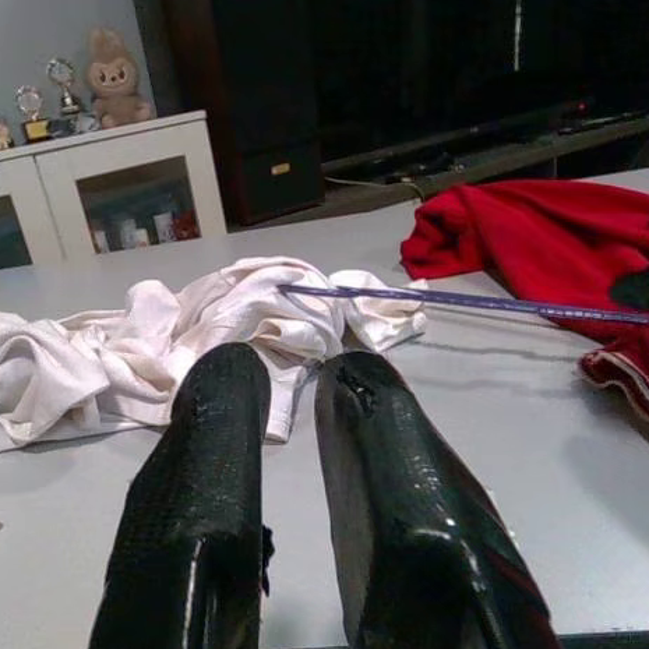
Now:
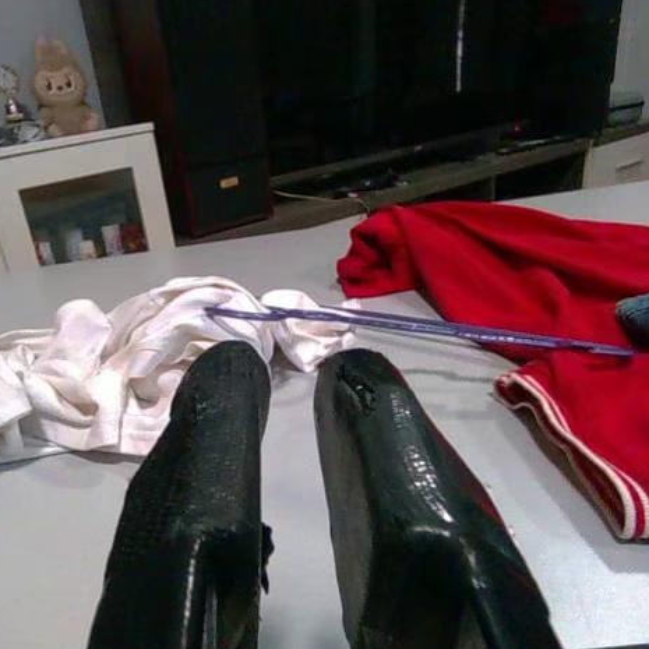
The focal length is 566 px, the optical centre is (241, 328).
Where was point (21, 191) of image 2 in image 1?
[78, 181]
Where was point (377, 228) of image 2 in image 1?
[442, 207]
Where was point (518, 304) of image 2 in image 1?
[598, 282]
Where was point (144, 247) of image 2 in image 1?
[196, 235]
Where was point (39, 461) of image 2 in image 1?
[116, 435]
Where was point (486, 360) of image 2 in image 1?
[567, 339]
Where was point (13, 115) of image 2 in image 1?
[68, 107]
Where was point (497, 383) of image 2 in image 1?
[582, 361]
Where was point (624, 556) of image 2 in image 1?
out of view
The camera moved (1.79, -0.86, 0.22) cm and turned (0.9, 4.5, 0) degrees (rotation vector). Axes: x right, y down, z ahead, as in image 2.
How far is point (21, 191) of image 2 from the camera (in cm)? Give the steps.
In image 1: (78, 181)
Lens distortion: small
With the camera's turn undone = (78, 181) rotated by (-0.9, -4.5, 0) degrees = (29, 187)
Parallax in x = 29 - 21 = 8 px, too small to triangulate
Depth ≈ 117.5 cm
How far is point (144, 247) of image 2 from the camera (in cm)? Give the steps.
In image 1: (196, 235)
Lens distortion: small
With the camera's turn undone = (196, 235) rotated by (-0.9, -4.5, 0) degrees = (151, 243)
Parallax in x = 151 - 144 = 7 px, too small to triangulate
Depth ≈ 136.2 cm
